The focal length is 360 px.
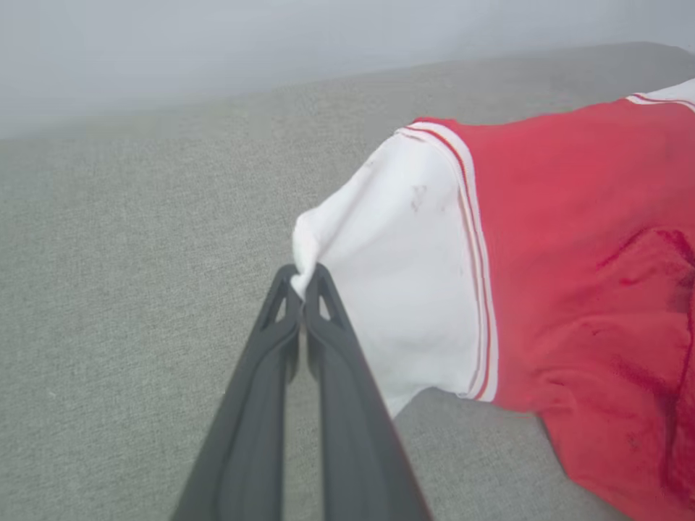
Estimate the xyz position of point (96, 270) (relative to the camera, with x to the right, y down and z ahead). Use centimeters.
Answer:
(-17.9, 0.7, 23.7)

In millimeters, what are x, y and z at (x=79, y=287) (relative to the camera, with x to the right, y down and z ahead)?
(-186, 19, 229)

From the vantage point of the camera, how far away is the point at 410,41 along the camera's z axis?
551 mm

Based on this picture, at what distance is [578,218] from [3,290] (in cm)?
39.9

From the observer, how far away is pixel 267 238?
0.263 m

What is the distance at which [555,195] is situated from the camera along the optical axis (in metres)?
0.237

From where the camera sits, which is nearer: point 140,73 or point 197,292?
point 197,292

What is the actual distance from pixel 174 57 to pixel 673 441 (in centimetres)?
61.2

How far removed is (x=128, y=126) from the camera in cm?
32.4

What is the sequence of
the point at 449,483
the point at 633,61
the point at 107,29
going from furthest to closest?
the point at 633,61 > the point at 107,29 > the point at 449,483

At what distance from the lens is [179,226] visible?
261mm

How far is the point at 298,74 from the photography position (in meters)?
0.524

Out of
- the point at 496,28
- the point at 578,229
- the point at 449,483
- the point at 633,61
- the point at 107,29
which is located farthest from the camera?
the point at 496,28

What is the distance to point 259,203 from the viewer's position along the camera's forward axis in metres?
0.279

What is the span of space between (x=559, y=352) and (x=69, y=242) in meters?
0.346

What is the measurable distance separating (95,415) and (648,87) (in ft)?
2.102

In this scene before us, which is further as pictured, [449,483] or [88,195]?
[88,195]

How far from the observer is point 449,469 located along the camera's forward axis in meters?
0.211

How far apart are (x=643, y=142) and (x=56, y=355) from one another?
0.441 metres

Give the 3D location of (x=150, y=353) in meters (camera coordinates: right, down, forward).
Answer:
(-0.124, 0.059, 0.214)

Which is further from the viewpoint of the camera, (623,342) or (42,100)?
(42,100)

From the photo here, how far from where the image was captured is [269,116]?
34.5 centimetres

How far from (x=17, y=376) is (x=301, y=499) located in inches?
7.44
